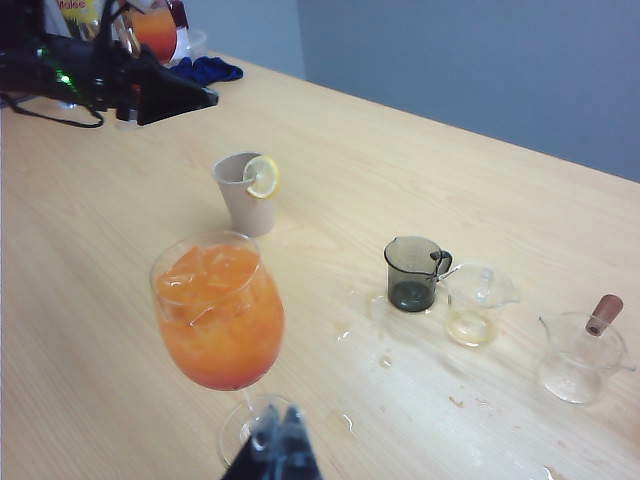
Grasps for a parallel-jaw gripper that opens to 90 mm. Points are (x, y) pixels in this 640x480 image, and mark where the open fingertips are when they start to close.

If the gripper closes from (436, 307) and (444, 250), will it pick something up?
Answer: Yes

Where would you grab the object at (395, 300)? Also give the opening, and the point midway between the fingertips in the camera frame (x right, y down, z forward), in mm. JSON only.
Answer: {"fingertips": [[385, 289], [456, 262]], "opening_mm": 88, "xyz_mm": [102, 39, 484]}

